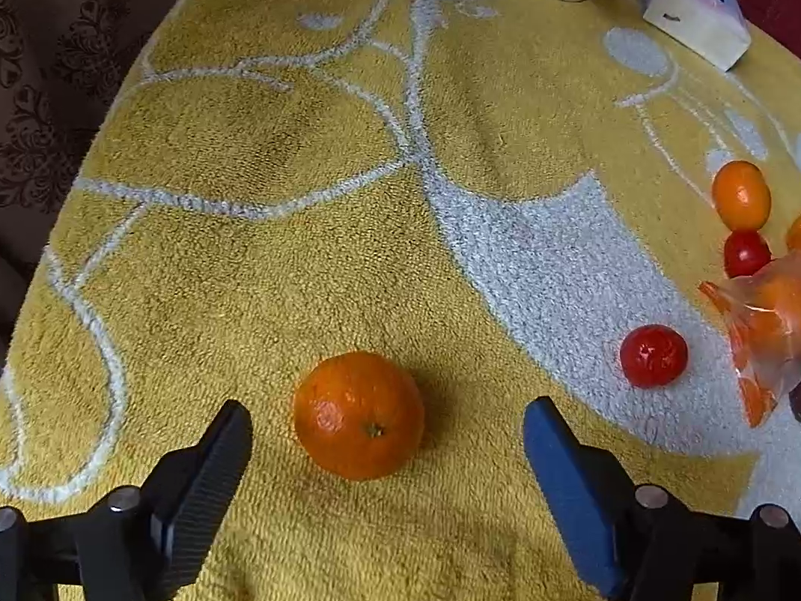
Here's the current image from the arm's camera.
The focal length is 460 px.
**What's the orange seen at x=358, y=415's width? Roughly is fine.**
approx. 39 mm

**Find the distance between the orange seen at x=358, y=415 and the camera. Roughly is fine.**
approx. 123 mm

